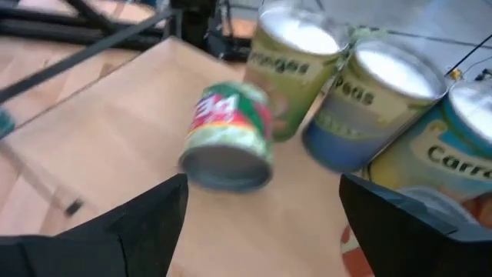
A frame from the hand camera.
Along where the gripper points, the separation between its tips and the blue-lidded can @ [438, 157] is 5 centimetres.
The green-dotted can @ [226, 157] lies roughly 6 centimetres from the fingertips.
